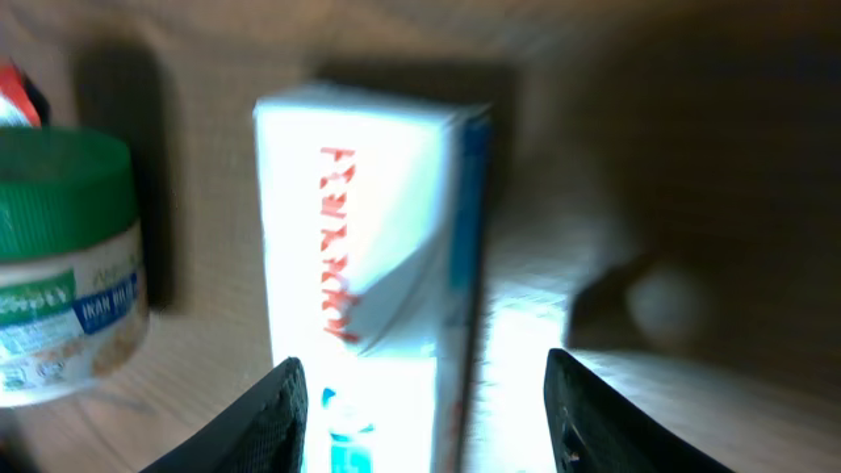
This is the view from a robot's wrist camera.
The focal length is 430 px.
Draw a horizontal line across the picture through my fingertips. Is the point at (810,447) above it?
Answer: no
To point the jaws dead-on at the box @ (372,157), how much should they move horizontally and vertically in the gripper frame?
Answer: left 0.01 meters and up 0.05 meters
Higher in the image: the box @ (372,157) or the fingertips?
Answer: the box @ (372,157)
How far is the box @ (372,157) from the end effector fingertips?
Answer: 0.05 meters
